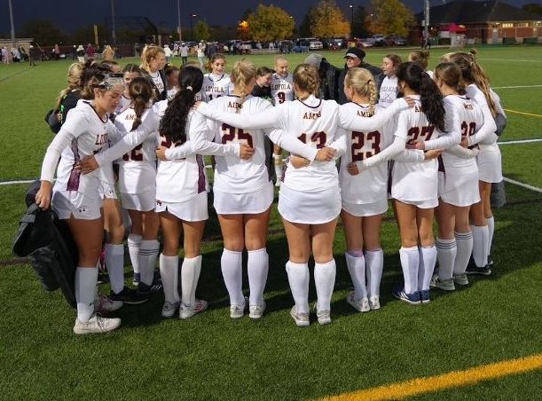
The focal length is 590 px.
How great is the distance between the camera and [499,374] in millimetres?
3777

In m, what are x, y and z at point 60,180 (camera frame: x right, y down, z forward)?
(-1.49, -0.14, 4.18)

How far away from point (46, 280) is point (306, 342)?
74.5 inches

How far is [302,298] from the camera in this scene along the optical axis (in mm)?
4457

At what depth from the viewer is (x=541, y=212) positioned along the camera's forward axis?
7324 millimetres

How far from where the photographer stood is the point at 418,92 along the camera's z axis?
4457mm

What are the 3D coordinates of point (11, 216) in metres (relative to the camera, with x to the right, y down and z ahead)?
(-3.36, 0.21, 7.64)

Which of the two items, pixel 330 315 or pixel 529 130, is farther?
pixel 529 130

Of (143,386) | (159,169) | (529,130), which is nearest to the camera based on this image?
(143,386)

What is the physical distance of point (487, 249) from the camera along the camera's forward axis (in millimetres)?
5414

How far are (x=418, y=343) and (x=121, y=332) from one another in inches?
87.2

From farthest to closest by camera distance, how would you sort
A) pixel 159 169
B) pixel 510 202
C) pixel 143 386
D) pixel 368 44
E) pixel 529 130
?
pixel 368 44 > pixel 529 130 > pixel 510 202 > pixel 159 169 > pixel 143 386

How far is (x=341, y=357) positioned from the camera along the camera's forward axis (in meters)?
4.08

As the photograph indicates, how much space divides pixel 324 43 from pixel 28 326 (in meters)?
76.6

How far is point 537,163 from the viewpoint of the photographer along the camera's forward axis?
984 centimetres

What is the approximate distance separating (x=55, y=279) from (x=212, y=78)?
608 centimetres

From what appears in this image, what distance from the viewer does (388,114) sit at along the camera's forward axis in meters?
4.26

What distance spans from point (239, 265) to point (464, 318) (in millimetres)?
1795

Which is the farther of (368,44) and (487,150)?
(368,44)

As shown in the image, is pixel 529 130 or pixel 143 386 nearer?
pixel 143 386

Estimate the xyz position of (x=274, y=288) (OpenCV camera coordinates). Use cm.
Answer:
(3, 79, 532)

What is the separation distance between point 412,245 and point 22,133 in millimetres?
12245

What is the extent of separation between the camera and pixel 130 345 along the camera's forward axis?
4316mm
